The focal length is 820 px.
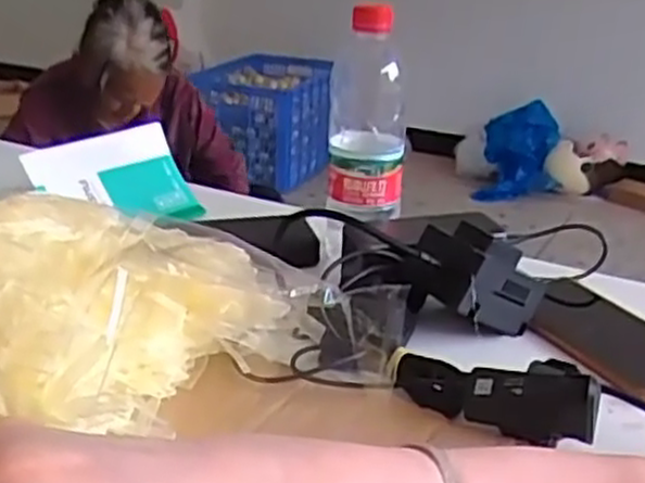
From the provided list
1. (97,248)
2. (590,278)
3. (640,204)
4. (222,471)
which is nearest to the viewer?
(222,471)

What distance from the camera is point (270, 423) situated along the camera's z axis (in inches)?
19.58

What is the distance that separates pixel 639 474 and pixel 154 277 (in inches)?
11.63

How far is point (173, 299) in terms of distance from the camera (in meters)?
0.507

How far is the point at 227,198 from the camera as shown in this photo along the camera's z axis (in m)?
0.865

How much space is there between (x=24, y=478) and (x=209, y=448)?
0.059 meters

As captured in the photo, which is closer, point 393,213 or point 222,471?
point 222,471

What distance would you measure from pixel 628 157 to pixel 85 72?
194.6 cm

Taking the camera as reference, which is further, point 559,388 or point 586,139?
point 586,139

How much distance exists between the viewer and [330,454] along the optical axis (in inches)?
10.20

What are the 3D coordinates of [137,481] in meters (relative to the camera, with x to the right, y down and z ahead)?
(-0.047, 0.062, 0.211)

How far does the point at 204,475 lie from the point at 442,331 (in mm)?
399

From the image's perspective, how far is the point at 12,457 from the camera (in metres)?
0.196

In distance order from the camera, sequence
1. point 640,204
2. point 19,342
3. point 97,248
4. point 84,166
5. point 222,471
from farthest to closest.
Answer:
point 640,204 > point 84,166 > point 97,248 > point 19,342 > point 222,471

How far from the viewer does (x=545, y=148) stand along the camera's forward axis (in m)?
2.874

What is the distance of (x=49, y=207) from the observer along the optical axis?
54.5 centimetres

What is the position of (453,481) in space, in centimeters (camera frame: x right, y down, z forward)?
(4.5, 8.2, 27.9)

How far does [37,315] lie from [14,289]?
0.026 meters

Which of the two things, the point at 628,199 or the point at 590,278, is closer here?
the point at 590,278

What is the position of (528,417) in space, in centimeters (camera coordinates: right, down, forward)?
(11.7, 10.0, 46.1)

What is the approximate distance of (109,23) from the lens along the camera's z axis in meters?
1.471

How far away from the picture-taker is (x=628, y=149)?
9.104 feet
